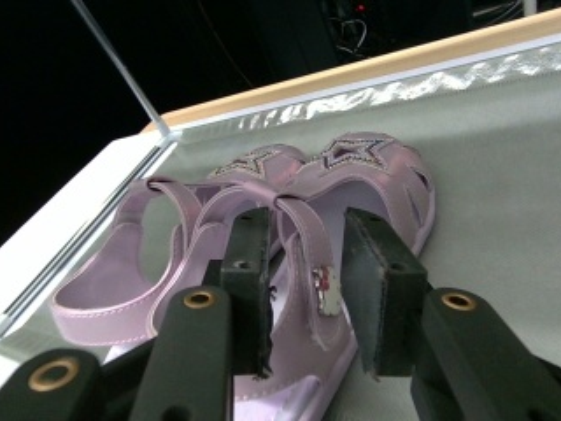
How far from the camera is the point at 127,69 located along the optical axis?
1.287 ft

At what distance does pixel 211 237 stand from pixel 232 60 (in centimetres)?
137.7

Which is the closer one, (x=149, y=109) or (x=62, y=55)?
(x=149, y=109)

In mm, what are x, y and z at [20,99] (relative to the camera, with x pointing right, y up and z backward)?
(-596, 255, -849)

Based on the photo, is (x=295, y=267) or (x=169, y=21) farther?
(x=169, y=21)

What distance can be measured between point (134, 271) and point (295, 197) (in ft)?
0.34

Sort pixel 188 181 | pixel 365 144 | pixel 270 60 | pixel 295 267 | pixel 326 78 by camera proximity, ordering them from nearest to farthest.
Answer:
pixel 295 267 < pixel 365 144 < pixel 188 181 < pixel 326 78 < pixel 270 60

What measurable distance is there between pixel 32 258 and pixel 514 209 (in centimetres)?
40.1

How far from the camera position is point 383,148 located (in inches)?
7.38

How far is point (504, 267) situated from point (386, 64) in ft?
0.76

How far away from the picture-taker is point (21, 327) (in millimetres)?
280

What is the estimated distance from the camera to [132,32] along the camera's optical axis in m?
1.13

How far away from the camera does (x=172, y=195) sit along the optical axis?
16.8 centimetres

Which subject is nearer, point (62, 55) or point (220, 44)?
point (62, 55)

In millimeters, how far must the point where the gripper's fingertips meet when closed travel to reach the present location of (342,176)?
63

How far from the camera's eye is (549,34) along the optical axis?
0.836ft

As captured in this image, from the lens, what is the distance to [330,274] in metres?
0.12

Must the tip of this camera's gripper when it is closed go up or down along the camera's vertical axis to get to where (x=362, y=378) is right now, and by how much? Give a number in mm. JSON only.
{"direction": "down", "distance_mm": 58}

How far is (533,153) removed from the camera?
18.8cm

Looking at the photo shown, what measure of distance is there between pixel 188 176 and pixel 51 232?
173 mm

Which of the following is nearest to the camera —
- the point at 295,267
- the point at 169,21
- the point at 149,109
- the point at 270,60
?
the point at 295,267

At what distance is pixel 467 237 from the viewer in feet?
0.56

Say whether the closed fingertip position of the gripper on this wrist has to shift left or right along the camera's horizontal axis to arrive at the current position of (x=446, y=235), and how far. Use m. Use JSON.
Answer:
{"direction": "right", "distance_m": 0.070}

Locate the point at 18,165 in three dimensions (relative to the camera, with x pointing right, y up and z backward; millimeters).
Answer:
(-607, 104, -859)

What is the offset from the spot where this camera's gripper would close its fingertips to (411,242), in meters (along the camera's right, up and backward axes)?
(0.051, -0.008, -0.055)

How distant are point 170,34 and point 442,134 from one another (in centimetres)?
123.7

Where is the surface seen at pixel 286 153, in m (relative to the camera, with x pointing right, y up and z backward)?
(0.004, 0.034, -0.231)
